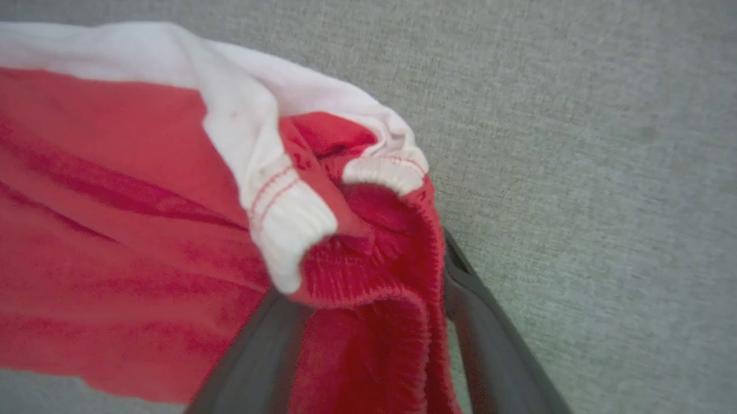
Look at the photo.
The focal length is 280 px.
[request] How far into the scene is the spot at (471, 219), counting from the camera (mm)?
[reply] 93
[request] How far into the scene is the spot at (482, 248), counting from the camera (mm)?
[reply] 94
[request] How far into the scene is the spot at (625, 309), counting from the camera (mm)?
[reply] 90
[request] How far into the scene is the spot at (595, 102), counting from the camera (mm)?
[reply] 89
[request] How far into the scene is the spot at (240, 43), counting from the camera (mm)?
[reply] 100
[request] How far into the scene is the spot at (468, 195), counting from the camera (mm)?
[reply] 93
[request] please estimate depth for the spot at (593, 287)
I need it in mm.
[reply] 90
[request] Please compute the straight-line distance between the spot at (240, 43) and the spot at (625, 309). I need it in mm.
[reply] 159
